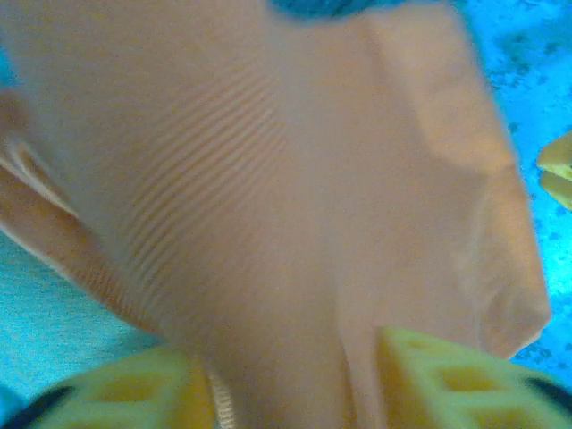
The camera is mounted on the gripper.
### The spot at <87, 377> — depth?
A) 7cm
B) 2cm
C) 3cm
A)

### The spot at <189, 350> — depth?
A) 8cm
B) 4cm
A)

### The spot at <469, 379> — depth?
A) 1cm
B) 2cm
C) 7cm
D) 4cm
C)

